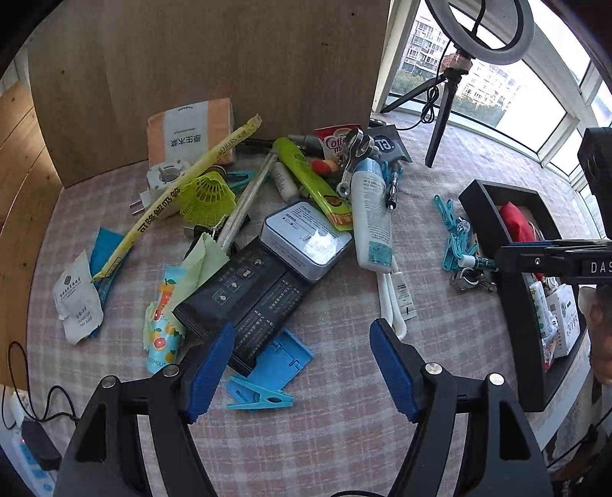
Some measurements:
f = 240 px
[request] Taking 100 millimetres as the threshold, is the point at [284, 170] beyond it from the camera? (yes/no)
[reply] yes
[request] Is the point at [131, 132] set back farther from the camera than the point at [482, 142]? (yes/no)
[reply] no
[request] In this picture, how far from the camera is the point at [306, 403]? No need to be exact.
[reply] I'd say 178 millimetres.
[request] What's the z-distance of the point at [370, 304] from the camera? No need to be exact.
[reply] Around 222 millimetres.
[request] Check whether the distance from the camera to the point at [350, 171] is below 500 millimetres. (yes/no)
[reply] yes
[request] For the log: distance between the point at [284, 170] and the point at [370, 304]? No need to be exact.
[reply] About 176 millimetres apart.
[request] I want to know how far the point at [248, 355] is from the camera. No need to be exact.
[reply] It's roughly 161 millimetres from the lens.
